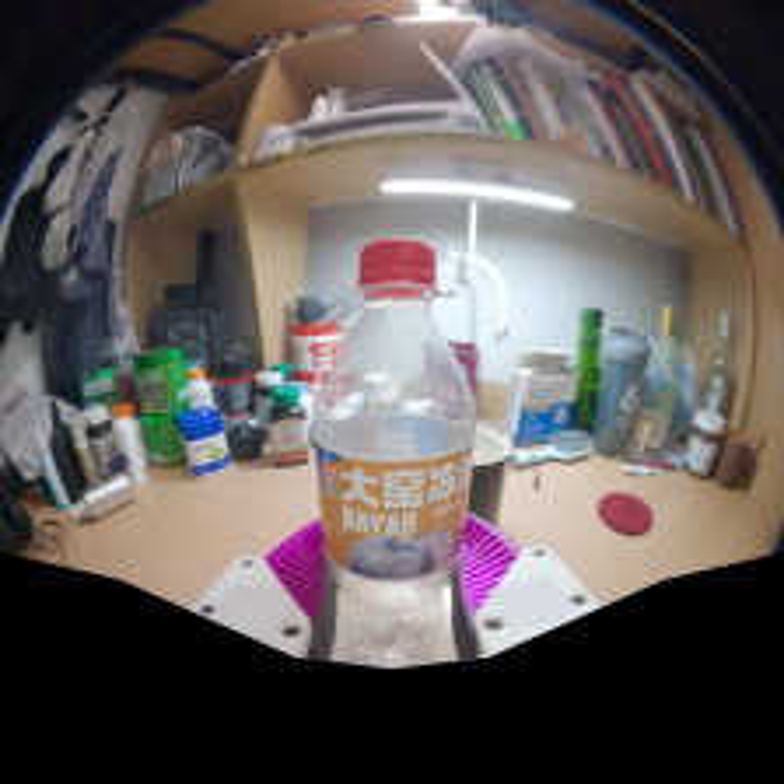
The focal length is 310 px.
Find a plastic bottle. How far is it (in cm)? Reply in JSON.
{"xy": [393, 474], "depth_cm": 7.9}
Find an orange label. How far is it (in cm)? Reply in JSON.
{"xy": [386, 519], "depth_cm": 8.2}
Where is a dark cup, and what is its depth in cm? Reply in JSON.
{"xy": [491, 449], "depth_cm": 31.9}
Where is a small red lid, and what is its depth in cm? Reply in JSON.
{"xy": [383, 264], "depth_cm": 8.8}
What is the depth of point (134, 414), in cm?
33.9
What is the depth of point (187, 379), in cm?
39.7
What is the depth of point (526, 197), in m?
0.38
